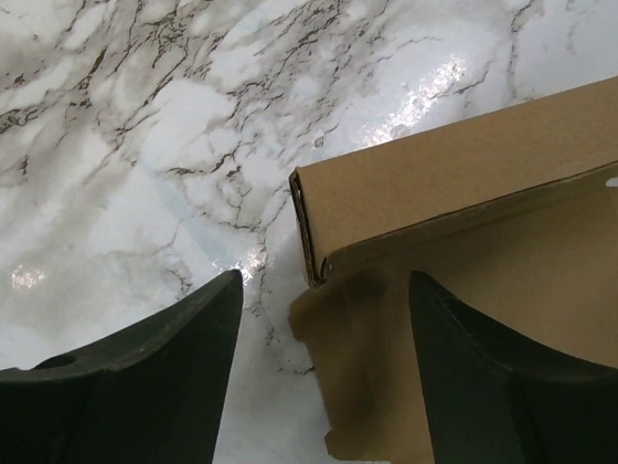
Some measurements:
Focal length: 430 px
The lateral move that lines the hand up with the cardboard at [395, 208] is 0.7 in right.
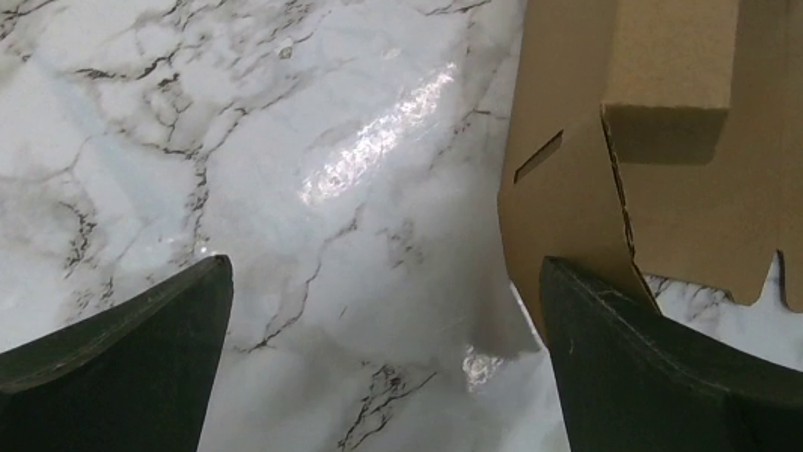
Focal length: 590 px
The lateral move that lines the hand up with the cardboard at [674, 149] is 2.5 in right.
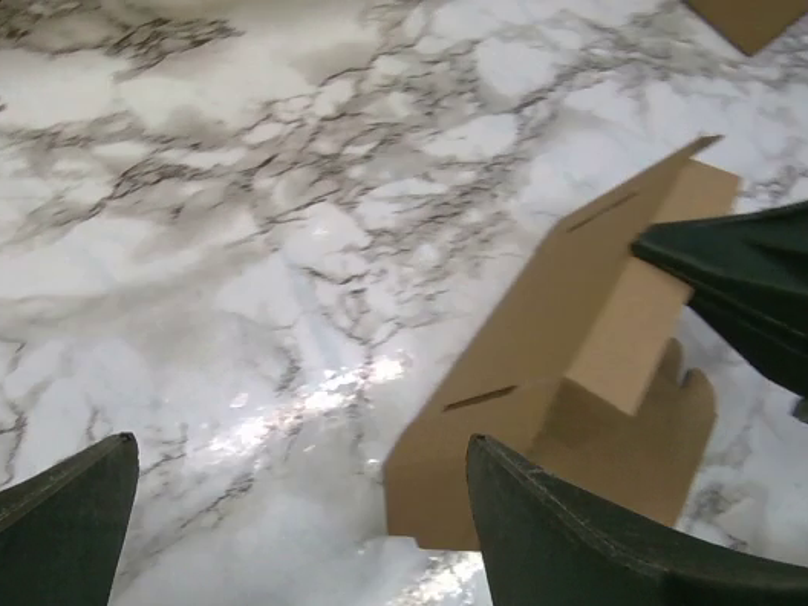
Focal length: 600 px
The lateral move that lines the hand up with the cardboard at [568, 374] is 3.2 in right.
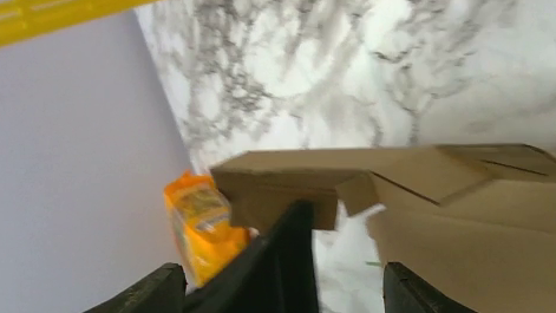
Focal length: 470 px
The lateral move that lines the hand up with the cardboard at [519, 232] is 4.0 in right.
